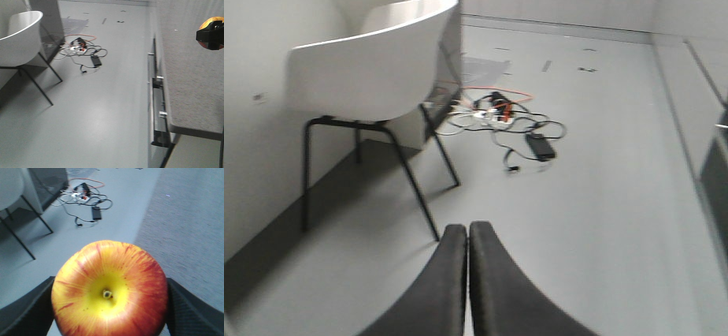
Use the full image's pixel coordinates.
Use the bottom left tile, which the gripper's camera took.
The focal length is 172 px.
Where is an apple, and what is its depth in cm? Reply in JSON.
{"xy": [112, 273], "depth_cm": 9.9}
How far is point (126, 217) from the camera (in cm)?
198.1
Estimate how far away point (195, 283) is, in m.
0.450
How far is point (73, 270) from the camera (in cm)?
10.3
